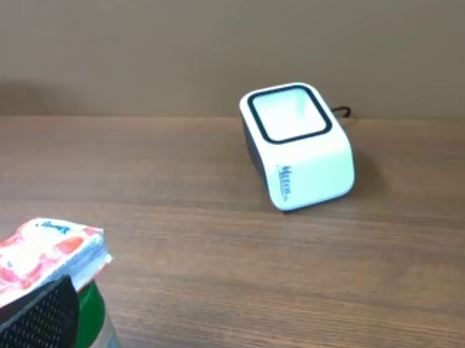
remaining stroke from the jaw tips to the white barcode scanner at (299, 149) (centimeters) ... 32.5
